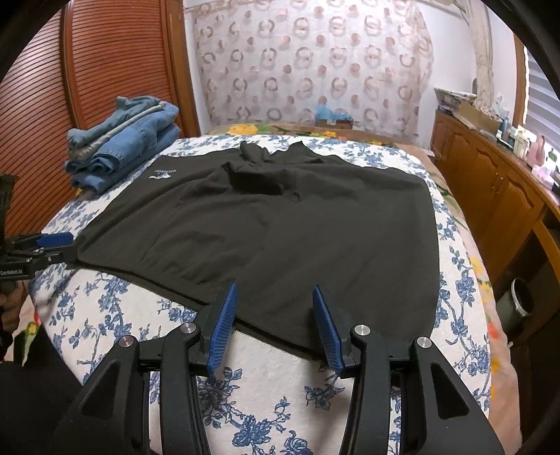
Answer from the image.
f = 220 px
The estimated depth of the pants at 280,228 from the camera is 19.3 cm.
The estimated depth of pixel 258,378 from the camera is 10.9 cm.
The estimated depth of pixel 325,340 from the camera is 8.7 cm.
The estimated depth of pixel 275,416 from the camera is 9.0 cm.
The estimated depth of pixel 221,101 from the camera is 195.0 cm.
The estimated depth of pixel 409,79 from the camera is 127.2 cm.
